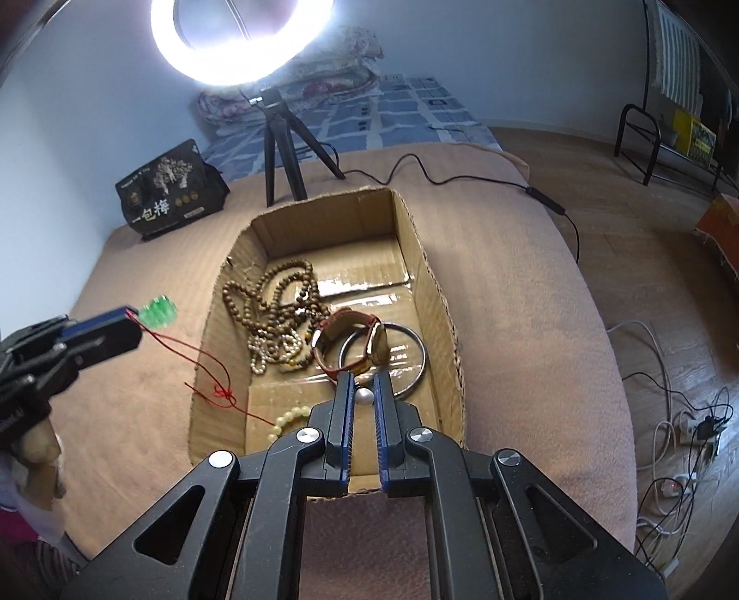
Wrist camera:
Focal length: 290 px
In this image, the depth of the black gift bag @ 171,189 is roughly 42 cm.
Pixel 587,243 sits 67 cm from the camera.
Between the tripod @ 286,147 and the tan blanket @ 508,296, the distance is 31 cm.
